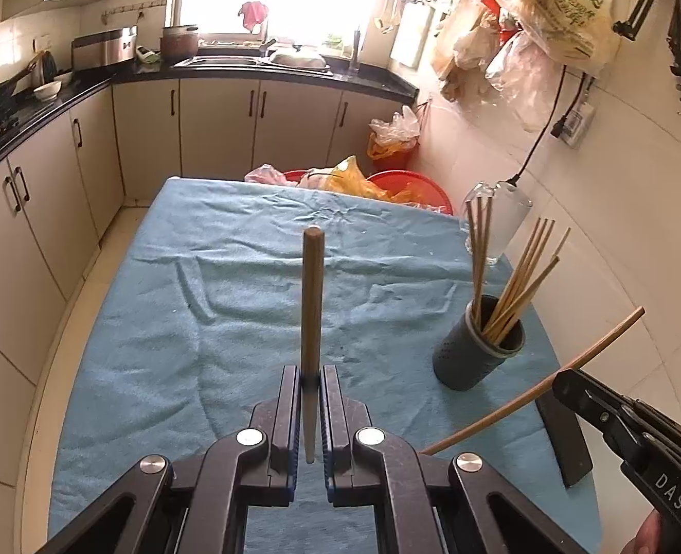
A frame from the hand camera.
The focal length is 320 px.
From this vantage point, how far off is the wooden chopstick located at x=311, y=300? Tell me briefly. Close to 9.9 centimeters.
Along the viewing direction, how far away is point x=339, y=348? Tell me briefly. Approximately 36.4 centimeters.
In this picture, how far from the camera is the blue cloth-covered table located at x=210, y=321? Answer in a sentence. I'd say 34.3 centimeters.
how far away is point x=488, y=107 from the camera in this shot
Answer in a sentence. That's 80.6 centimeters.
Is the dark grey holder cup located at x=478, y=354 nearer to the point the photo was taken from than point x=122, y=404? no
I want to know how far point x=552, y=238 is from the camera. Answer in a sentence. I'd estimate 60.9 centimeters.
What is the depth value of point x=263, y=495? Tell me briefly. Close to 6.2 centimeters.
